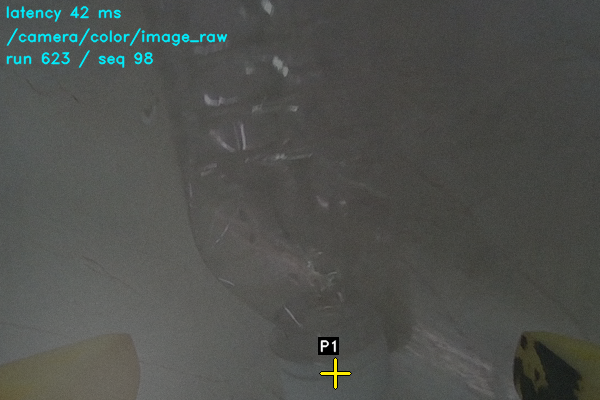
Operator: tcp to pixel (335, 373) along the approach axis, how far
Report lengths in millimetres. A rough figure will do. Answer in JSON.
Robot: {"value_mm": 11}
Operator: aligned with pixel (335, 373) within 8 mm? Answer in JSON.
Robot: {"value": false}
